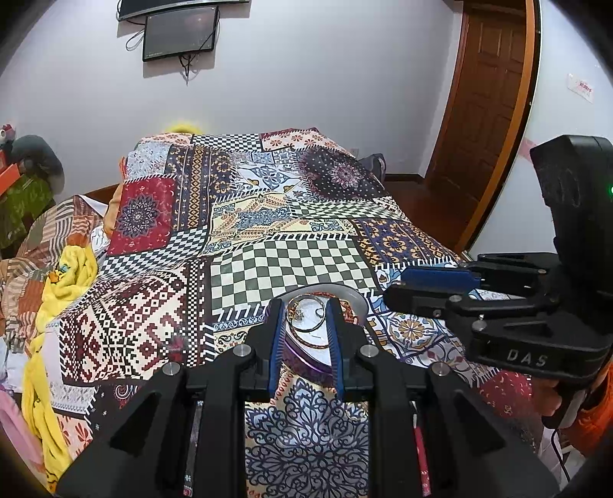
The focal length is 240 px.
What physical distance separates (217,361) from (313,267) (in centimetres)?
23.2

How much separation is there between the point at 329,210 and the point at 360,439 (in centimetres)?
40.1

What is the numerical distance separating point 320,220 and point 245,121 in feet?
3.966

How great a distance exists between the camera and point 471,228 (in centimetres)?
107.6

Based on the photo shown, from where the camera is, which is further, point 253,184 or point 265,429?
point 253,184

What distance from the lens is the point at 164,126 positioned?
41.51 inches

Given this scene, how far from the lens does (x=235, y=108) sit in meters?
1.176

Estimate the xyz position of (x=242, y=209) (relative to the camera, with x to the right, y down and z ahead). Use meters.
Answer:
(-0.142, -0.082, 0.498)

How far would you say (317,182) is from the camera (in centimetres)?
66.0

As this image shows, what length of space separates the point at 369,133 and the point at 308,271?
66.36 inches

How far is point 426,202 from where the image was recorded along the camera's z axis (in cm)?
185.6

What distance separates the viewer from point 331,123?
4.854 ft

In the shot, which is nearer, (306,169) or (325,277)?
(325,277)

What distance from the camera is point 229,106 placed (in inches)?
45.43

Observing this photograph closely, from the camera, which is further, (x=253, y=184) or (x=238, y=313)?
(x=253, y=184)

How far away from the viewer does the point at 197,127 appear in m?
1.160

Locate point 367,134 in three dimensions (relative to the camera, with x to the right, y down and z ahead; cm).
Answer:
(46.9, -87.0, 163.5)
